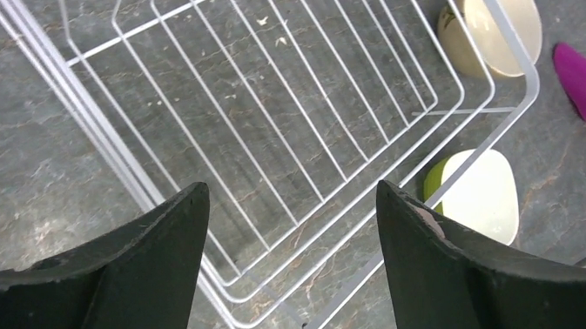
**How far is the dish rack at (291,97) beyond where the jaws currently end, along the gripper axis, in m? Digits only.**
0.170

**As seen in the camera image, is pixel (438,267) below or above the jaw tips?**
below

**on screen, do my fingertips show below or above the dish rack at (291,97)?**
below

